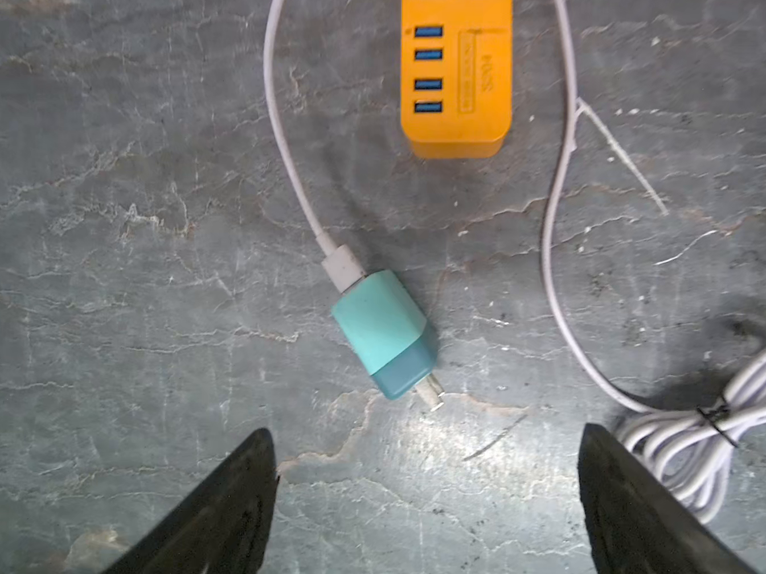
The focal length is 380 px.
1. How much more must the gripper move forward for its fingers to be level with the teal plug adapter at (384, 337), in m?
0.063m
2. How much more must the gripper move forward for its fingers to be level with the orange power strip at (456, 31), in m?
0.128m
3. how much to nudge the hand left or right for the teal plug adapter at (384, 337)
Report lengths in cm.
1.8cm to the left
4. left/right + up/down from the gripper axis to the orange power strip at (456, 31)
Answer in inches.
0.5in to the right, then 3.5in up
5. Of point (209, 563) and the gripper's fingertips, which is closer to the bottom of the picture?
point (209, 563)
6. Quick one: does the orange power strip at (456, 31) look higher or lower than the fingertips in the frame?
higher
